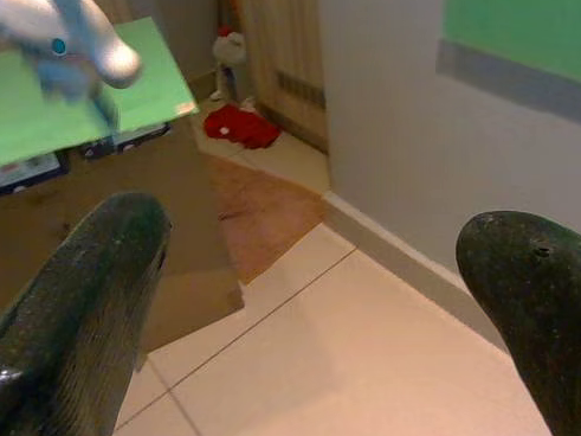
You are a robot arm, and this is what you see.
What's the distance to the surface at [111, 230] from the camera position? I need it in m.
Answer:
0.077 metres.
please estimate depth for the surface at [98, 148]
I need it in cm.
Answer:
63.1 centimetres.
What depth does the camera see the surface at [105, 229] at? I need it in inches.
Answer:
3.0 inches.
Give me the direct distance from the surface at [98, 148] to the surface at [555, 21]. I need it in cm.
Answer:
57.6 centimetres.
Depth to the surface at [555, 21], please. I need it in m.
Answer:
0.523 metres.
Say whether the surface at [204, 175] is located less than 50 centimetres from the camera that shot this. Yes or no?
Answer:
No.
